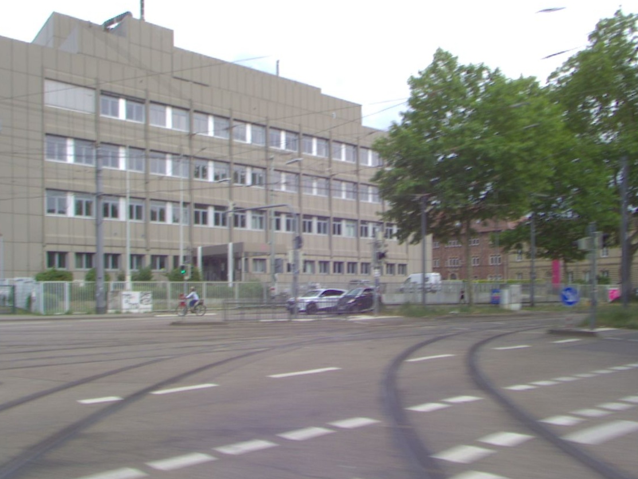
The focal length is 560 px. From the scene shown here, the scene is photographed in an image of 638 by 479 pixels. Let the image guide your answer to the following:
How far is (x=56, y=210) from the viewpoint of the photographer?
5460cm

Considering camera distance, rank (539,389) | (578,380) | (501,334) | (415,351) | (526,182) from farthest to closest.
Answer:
(526,182) → (501,334) → (415,351) → (578,380) → (539,389)

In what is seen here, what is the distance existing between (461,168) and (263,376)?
27.4m

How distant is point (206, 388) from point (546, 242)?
40.6 metres

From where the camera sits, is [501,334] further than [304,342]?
Yes

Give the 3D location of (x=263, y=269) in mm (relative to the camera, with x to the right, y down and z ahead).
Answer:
(-6371, 3295, 63913)

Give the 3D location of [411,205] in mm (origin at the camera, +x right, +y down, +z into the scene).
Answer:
(5332, -1855, 32914)

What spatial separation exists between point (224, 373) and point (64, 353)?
18.3ft

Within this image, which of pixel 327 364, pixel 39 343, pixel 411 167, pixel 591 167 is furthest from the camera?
pixel 591 167

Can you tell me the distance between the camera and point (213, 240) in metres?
59.6

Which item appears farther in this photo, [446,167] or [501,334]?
[446,167]

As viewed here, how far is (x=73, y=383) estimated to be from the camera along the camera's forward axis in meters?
9.02

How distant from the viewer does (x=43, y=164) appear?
49.5 metres

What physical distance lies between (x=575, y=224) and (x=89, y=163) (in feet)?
135

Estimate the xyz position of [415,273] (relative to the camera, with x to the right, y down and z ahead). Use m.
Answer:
(13.68, 4.69, 79.40)

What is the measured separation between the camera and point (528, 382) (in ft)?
30.0

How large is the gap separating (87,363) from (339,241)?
197ft

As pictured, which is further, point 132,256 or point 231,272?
point 231,272

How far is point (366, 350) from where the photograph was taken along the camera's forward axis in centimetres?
1376

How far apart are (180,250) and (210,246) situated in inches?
147

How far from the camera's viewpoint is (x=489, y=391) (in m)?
8.21

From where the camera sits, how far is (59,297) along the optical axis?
110 feet

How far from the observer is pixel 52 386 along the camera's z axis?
8.72 m
